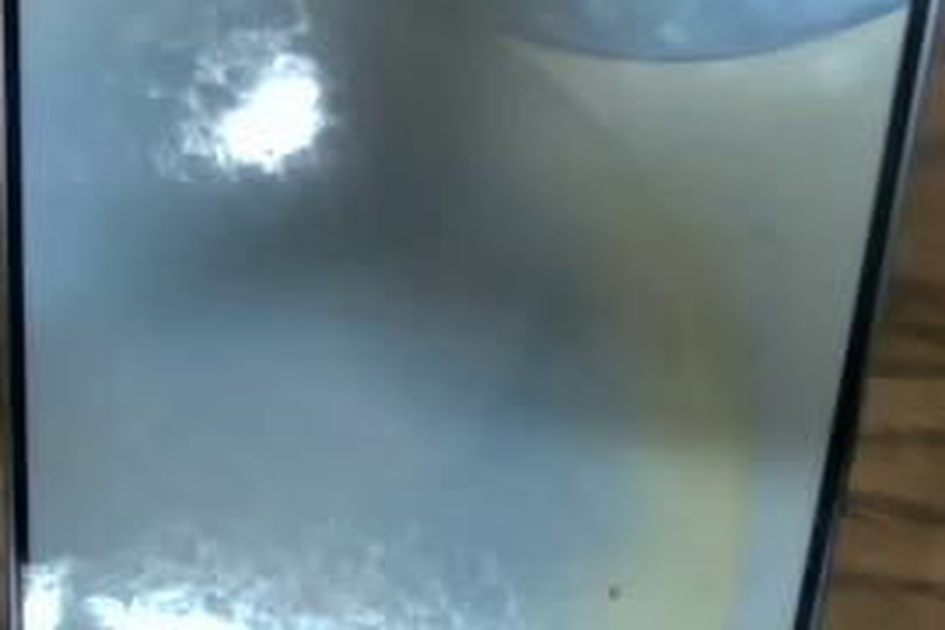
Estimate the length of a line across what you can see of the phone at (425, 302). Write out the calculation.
True span ≈ 7.9 cm
Endpoints: (8, 302), (876, 302)
Apparent span = 876 - 8 = 868 px
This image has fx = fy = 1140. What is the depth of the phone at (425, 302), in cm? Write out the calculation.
Depth = focal length × true span / apparent span = 1140 × 7.9 / 868 = 10.4 cm
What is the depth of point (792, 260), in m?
0.102
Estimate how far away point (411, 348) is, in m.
0.103
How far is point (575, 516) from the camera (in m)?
0.108
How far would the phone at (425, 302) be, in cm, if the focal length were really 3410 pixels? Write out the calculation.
Depth = focal length × true span / apparent span = 3410 × 7.9 / 868 = 31.0 cm
